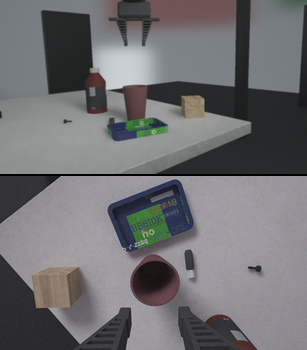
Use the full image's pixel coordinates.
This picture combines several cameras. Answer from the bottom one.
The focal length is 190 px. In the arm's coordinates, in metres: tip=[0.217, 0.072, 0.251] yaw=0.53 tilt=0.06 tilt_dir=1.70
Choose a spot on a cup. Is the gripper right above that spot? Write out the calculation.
Cup: at (154, 281)
Spot straight below the gripper: (151, 263)
Error right in the image ≈ 0.005 m
Error up in the image ≈ -0.029 m
Image right, in the arm's axes = (cos(yaw), sin(yaw)) = (cos(0.53), sin(0.53)) = (0.863, 0.506)
Image up, in the arm's axes = (-sin(yaw), cos(yaw)) = (-0.506, 0.863)
Move = error right × image right + error up × image up = 0.005 × (0.863, 0.506) + (-0.029) × (-0.506, 0.863) = (0.019, -0.022) m
New position = tip + move = (0.217, 0.072) + (0.019, -0.022) = (0.236, 0.050) m
Length of the move = √(0.019² + (-0.022)²) = 0.029 m
Lined up (within 0.02 m)? 0.029 ≥ 0.02, so no
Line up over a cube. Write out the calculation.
Cube: at (57, 287)
Spot straight below the gripper: (151, 263)
Error right in the image ≈ -0.146 m
Error up in the image ≈ -0.022 m
Image right, in the arm's axes = (cos(yaw), sin(yaw)) = (cos(0.53), sin(0.53)) = (0.863, 0.506)
Image up, in the arm's axes = (-sin(yaw), cos(yaw)) = (-0.506, 0.863)
Move = error right × image right + error up × image up = -0.146 × (0.863, 0.506) + (-0.022) × (-0.506, 0.863) = (-0.115, -0.093) m
New position = tip + move = (0.217, 0.072) + (-0.115, -0.093) = (0.102, -0.021) m
Length of the move = √((-0.115)² + (-0.093)²) = 0.148 m
Lined up to begin with (within 0.02 m)? 0.148 ≥ 0.02, so no
